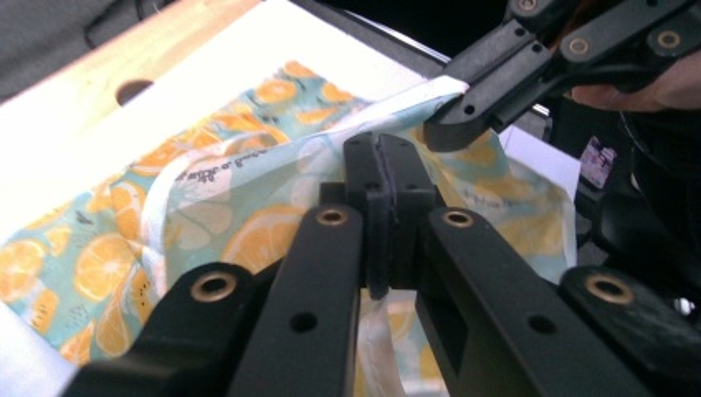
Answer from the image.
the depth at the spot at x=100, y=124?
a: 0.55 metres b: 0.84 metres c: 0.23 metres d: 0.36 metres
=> d
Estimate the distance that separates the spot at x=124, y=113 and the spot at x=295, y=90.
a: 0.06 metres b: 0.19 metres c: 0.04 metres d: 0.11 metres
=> b
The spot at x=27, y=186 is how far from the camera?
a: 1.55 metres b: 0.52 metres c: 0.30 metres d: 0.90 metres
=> c
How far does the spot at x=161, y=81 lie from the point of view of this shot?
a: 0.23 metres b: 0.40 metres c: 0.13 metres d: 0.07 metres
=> b
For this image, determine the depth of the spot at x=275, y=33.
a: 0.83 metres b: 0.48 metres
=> b
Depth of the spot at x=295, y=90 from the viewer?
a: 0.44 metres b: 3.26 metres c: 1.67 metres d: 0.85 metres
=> a
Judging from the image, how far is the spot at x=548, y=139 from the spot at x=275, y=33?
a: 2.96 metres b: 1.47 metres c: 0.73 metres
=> c
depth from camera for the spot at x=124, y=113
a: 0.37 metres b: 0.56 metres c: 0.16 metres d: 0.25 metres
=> a
